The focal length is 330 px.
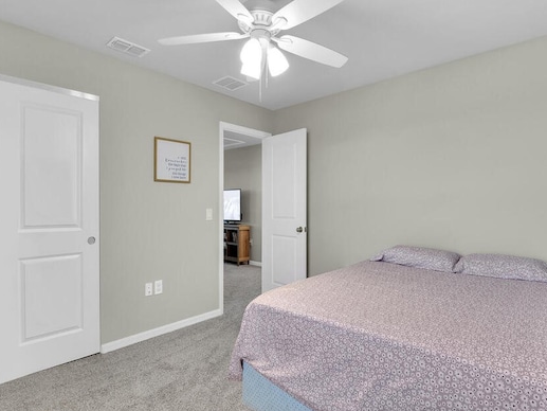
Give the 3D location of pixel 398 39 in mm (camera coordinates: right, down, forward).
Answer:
(944, -1248, 2391)

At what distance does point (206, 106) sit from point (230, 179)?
3.47 m

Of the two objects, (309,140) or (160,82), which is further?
(309,140)

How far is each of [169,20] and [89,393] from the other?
2.46m

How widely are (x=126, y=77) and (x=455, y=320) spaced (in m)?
3.01

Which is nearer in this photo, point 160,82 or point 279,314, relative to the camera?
point 279,314

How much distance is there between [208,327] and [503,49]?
11.6ft

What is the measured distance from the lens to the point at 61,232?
2.50 meters

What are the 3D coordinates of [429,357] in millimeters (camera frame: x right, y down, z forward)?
(559, 543, 1142)

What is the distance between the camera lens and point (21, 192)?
2.33m

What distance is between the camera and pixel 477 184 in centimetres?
262

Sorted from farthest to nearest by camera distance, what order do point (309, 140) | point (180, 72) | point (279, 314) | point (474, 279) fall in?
point (309, 140) > point (180, 72) > point (474, 279) > point (279, 314)

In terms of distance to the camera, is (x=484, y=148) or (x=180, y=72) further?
(x=180, y=72)

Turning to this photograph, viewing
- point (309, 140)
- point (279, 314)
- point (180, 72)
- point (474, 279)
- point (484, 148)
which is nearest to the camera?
point (279, 314)

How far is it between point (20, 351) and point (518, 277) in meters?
3.46

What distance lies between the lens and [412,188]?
9.88 ft

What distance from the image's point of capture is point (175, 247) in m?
3.22

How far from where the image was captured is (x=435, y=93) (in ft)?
9.35

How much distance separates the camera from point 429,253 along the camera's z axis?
2630 millimetres

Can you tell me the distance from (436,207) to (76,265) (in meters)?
3.01

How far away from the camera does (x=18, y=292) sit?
91.8 inches

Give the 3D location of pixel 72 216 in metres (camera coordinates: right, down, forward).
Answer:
(-1.51, 0.08, 2.54)

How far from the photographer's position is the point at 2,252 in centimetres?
226
